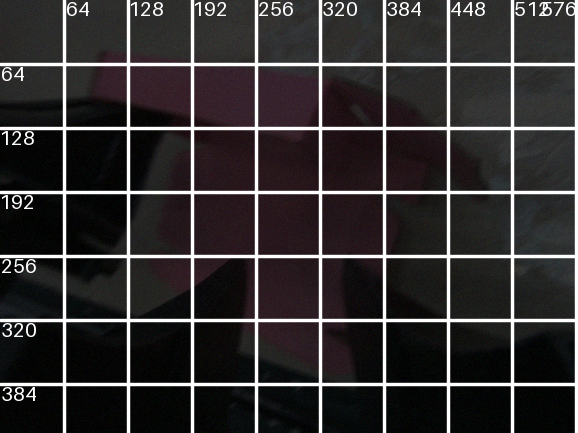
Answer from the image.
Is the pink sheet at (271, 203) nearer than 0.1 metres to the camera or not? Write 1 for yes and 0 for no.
0
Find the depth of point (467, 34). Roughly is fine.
0.16 metres
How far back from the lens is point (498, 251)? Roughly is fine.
0.16 metres
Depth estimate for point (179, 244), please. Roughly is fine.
0.25 metres
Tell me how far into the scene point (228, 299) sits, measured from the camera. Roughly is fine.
0.11 metres
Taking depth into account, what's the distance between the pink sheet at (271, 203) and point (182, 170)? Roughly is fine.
0.08 metres
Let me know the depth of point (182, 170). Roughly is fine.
0.25 metres
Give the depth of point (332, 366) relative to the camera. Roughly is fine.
0.20 metres
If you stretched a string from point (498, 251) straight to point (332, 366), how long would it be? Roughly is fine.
0.11 metres
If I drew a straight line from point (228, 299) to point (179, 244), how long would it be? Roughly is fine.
0.16 metres
